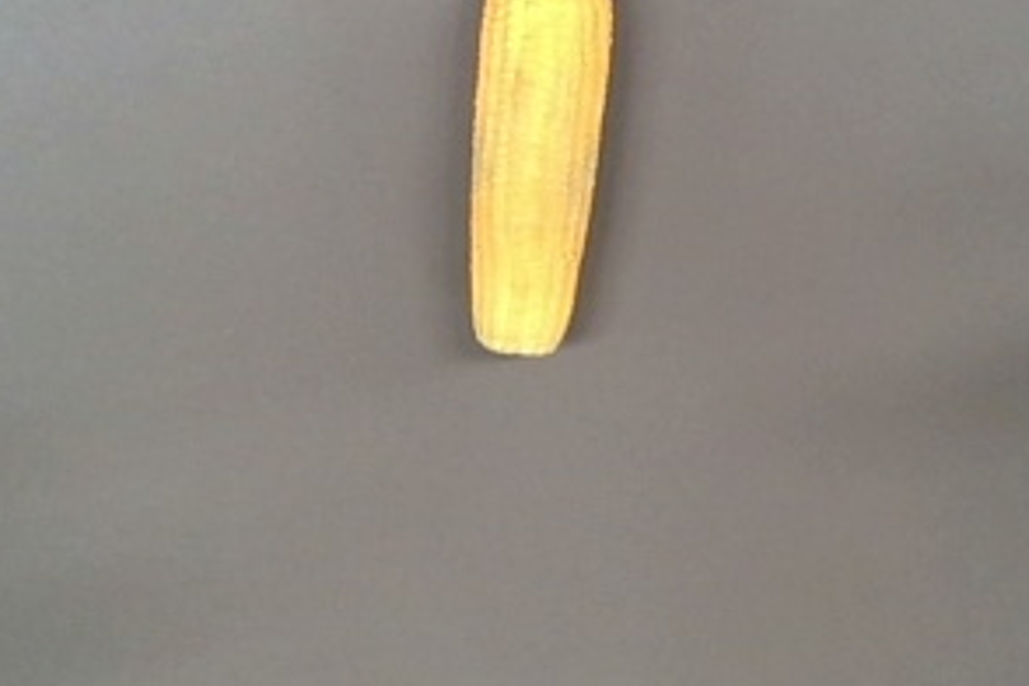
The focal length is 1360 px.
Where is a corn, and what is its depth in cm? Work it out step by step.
Pixel: (547, 19)
Edge pixels: (475, 156), (597, 165)
Size in pixels = sqrt((597 - 475)**2 + (165 - 156)**2) = 122 px
Actual size ~ 4.8 cm
Depth = focal length * actual size / size in pixels = 1360 * 4.8 / 122 = 53.5 cm
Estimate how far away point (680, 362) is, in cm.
59.5
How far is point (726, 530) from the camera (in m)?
0.613
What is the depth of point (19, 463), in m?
0.609
